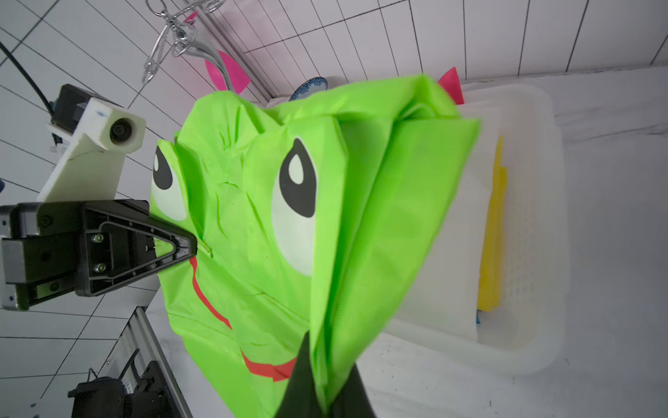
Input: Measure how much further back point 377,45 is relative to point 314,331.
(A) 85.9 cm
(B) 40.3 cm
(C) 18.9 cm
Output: B
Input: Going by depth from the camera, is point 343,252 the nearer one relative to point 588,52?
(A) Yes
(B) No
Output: A
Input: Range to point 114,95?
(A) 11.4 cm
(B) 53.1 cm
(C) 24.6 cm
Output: B
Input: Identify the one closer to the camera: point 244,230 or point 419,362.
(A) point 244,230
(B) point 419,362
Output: A
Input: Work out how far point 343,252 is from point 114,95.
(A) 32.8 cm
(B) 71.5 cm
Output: B
